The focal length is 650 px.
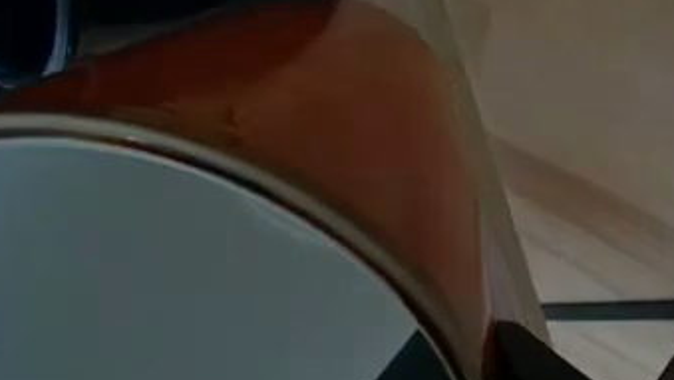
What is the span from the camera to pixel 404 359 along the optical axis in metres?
0.085

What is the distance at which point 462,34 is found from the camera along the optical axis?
350 millimetres

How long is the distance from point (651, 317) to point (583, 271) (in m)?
0.043

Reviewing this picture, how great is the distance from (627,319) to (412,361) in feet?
0.956

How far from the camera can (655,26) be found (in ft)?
0.902

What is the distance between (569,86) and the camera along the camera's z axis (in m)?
0.315

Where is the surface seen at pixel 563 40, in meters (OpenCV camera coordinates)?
(0.111, -0.073, 0.309)

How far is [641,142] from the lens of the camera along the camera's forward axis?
29.6 centimetres

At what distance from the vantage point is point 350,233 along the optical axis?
0.232 feet

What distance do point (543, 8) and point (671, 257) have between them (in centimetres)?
13.8

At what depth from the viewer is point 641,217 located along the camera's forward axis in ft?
1.007

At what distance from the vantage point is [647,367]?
33.0 centimetres

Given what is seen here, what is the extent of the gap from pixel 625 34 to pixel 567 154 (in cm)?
6.8

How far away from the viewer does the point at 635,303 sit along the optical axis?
0.323 meters

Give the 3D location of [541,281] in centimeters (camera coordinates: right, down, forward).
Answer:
(12.1, 5.4, 36.6)

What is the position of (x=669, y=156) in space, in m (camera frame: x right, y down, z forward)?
(0.156, -0.016, 0.287)
